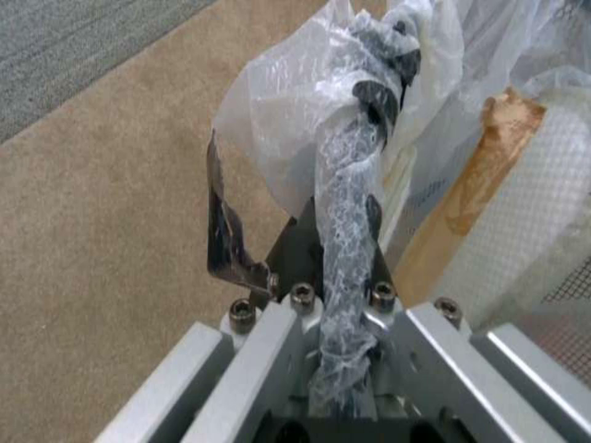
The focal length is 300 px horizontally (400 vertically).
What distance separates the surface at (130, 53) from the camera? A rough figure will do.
It's 53 centimeters away.
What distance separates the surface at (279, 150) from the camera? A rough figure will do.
It's 14 centimeters away.
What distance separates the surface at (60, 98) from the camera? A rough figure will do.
It's 45 centimeters away.
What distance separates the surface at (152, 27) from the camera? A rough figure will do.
It's 57 centimeters away.
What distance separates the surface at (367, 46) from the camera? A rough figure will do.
It's 12 centimeters away.
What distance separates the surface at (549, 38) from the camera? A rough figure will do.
It's 15 centimeters away.
